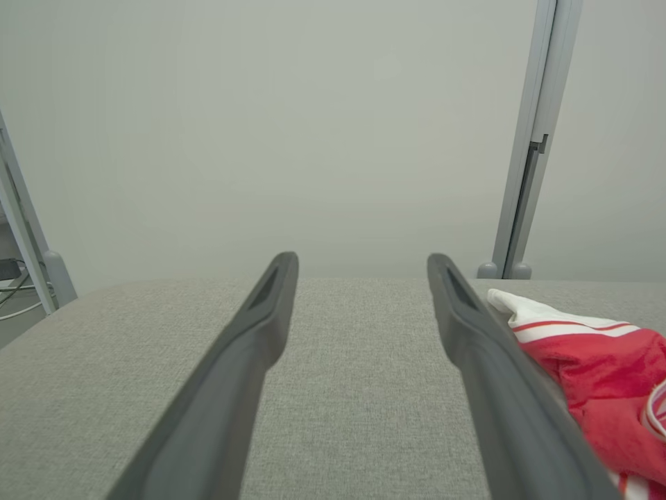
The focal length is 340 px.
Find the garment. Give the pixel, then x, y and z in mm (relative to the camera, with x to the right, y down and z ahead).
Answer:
(624, 361), at (197, 76, 207)

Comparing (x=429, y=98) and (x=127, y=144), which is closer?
(x=429, y=98)

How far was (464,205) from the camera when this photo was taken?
62.4 cm

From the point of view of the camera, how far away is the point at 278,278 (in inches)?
3.59

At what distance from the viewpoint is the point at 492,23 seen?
0.490 meters

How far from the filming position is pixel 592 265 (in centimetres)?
64.1

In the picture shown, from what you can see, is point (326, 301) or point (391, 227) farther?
point (391, 227)

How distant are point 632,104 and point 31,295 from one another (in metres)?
1.585

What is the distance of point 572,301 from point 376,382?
0.810 ft

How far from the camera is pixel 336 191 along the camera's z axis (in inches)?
25.48

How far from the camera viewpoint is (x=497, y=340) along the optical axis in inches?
2.78

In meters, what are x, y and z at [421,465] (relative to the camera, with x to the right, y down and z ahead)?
(0.053, 0.129, 0.199)

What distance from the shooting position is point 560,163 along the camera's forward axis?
566 mm

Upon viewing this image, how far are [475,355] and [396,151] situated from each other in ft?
1.872

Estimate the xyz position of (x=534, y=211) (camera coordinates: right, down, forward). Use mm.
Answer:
(389, -74, 612)

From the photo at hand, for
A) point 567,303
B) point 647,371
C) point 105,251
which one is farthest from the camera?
point 105,251

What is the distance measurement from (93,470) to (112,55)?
0.641 meters

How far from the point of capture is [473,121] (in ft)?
1.830
